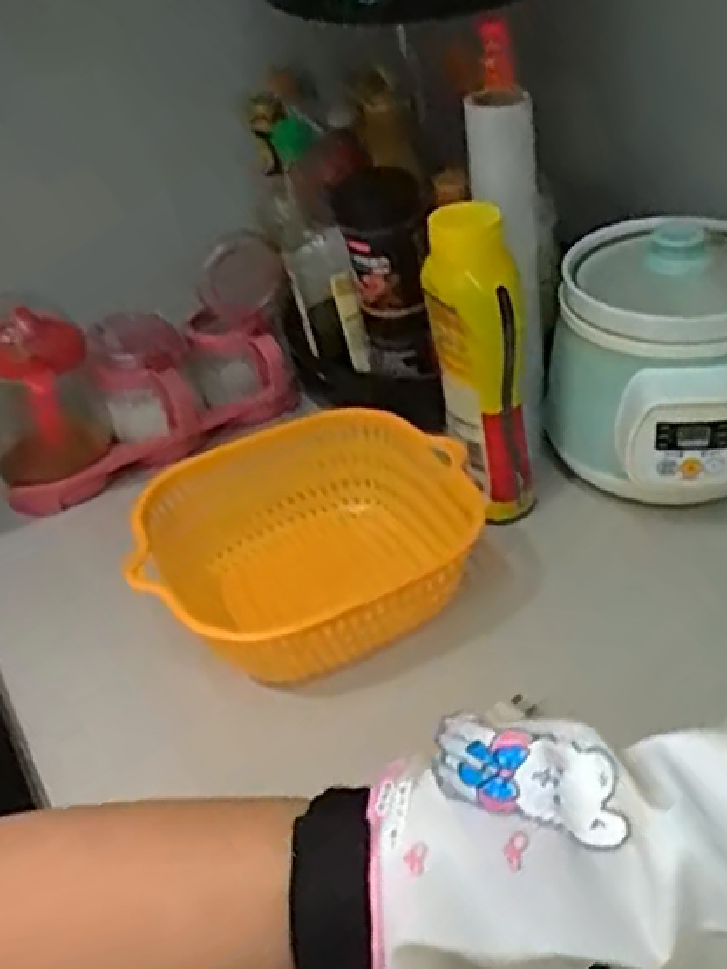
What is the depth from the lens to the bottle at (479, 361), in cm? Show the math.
Edge pixels: (456, 201), (510, 521)
Actual size across the view ≈ 25.2 cm
Size in the image = sqrt((510 - 456)^2 + (521 - 201)^2) = 325 px
Focal length ≈ 990 px
Depth = focal length * actual size / size in the image = 990 * 25.2 / 325 = 76.8 cm
